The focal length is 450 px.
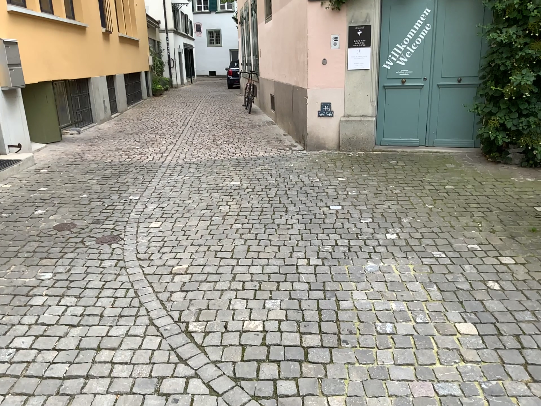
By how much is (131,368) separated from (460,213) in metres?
3.12

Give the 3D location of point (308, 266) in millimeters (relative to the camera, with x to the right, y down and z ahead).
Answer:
(304, 451, 3207)

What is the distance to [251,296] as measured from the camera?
285 cm

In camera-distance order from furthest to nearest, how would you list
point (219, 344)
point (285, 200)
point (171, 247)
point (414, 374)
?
point (285, 200)
point (171, 247)
point (219, 344)
point (414, 374)

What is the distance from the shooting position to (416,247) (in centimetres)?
344

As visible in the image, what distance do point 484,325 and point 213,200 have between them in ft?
9.37

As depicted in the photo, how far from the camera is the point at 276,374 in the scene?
7.13 feet

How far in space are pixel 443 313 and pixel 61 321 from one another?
7.25 feet

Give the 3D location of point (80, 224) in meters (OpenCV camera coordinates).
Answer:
(-1.68, 0.19, 4.07)

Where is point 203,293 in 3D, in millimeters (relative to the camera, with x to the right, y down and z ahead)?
(-405, 582, 2887)

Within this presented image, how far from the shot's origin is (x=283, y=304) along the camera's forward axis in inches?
108

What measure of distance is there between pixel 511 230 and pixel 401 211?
906mm

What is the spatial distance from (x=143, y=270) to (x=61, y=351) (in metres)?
0.94

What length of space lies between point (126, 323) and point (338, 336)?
1199 mm

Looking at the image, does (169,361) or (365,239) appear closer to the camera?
(169,361)

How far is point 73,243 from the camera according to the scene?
3662mm

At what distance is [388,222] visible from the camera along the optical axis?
3.93 meters

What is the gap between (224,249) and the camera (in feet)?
11.5

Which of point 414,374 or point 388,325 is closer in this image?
point 414,374

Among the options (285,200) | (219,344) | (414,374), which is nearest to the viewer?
(414,374)

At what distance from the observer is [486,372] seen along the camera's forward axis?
2152 mm

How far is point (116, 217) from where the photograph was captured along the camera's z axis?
424cm

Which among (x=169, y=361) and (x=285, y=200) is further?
(x=285, y=200)
